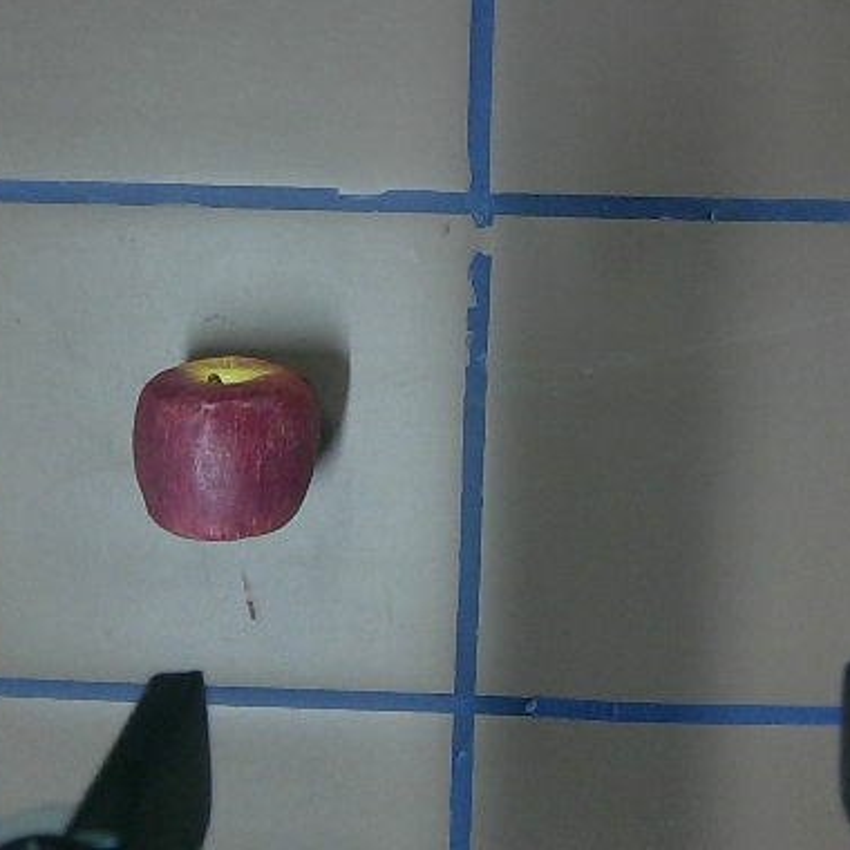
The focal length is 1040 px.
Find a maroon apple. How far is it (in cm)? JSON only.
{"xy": [224, 426], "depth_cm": 40.4}
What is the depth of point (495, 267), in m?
0.462
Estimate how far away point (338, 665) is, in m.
0.496
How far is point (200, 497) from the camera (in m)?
0.407
